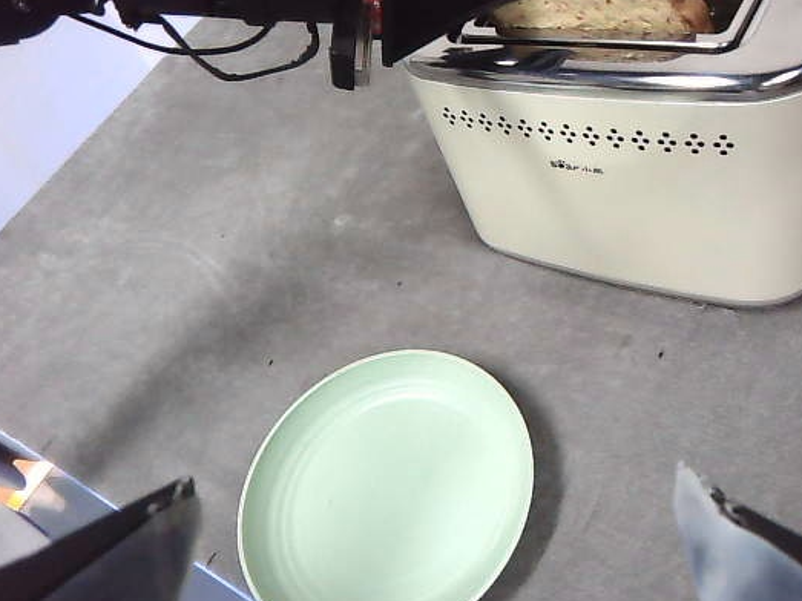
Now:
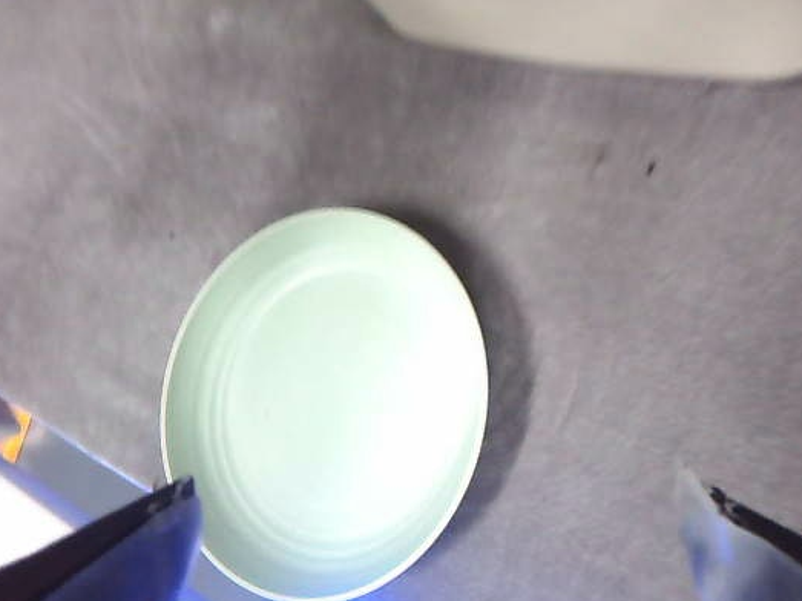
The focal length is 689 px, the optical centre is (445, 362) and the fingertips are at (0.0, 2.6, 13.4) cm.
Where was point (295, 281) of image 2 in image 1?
[374, 403]
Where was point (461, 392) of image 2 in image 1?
[508, 492]
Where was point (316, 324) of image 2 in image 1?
[386, 436]
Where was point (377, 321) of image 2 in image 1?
[440, 435]
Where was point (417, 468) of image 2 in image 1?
[461, 552]
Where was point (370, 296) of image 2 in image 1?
[436, 418]
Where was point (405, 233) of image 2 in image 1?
[474, 371]
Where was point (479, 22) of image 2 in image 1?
[546, 245]
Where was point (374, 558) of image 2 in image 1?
out of view
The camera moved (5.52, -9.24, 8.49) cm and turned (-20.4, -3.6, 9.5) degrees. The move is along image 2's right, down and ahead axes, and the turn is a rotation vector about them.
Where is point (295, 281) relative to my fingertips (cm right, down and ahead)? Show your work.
Match in image 1: (374, 403)
Lens distortion: small
With the camera's turn undone = (374, 403) rotated by (20.4, 3.6, -9.5) degrees = (403, 161)
Shift in y = 161 - 281 = -120 px
Pixels from centre = 161 - 362 = -201 px
Depth = (focal length * move down - pixels from centre * move ahead) / shift = (689 * (-9.24) - (-201) * 8.49) / (-120) = (-6366.36 - (-1706.49)) / (-120) = -4659.87 / (-120) = 38.8 cm
Right of the camera = (x - centre x) * depth / focal length = (295 - 445) * 38.8 / 689 = -8.4 cm
Down from the camera = (y - centre y) * depth / focal length = (281 - 362) * 38.8 / 689 = -4.6 cm
Offset = (right, down, depth) - fingertips = (-8.4, -4.6, 38.8) - (0.0, 2.6, 13.4) = (-8.4, -7.2, 25.4) cm
Is that point where the fingertips would close? no
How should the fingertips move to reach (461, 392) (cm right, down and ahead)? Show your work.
Match in image 1: (508, 492)
Lens distortion: small
With the camera's turn undone = (508, 492) rotated by (20.4, 3.6, -9.5) degrees = (552, 229)
Shift in y = 229 - 392 = -163 px
Pixels from centre = 229 - 362 = -133 px
Depth = (focal length * move down - pixels from centre * move ahead) / shift = (689 * (-9.24) - (-133) * 8.49) / (-163) = (-6366.36 - (-1129.17)) / (-163) = -5237.19 / (-163) = 32.1 cm
Right of the camera = (x - centre x) * depth / focal length = (461 - 445) * 32.1 / 689 = 0.7 cm
Down from the camera = (y - centre y) * depth / focal length = (392 - 362) * 32.1 / 689 = 1.4 cm
Offset = (right, down, depth) - fingertips = (0.7, 1.4, 32.1) - (0.0, 2.6, 13.4) = (0.7, -1.2, 18.7) cm
Is that point where the fingertips would close? no
